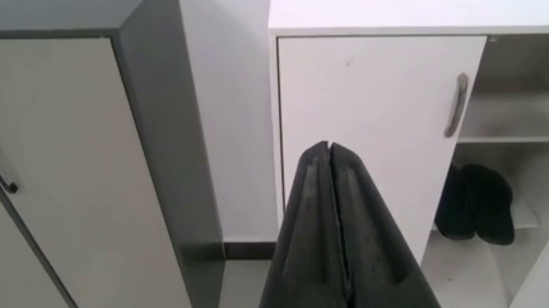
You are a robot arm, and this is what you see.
Q: How far back from the lens is pixel (497, 205)?
A: About 68.2 centimetres.
Q: is the camera less than 20 centimetres away from pixel (163, 124)
Return a boolean.
A: False
Q: which one closer to camera, pixel (529, 75) or pixel (457, 0)?
A: Pixel (457, 0).
Q: What's the 3D distance pixel (457, 0) to pixel (497, 205)?
A: That's roughly 36.4 centimetres.
Q: Can you measure pixel (378, 96) to pixel (163, 124)?
A: The distance is about 28.2 centimetres.
Q: Which lies at the greater depth: pixel (139, 267) or pixel (378, 96)?
A: Pixel (139, 267) is further.
Q: What is the distance between the camera and pixel (466, 77)?
A: The camera is 45.4 centimetres from pixel (466, 77).
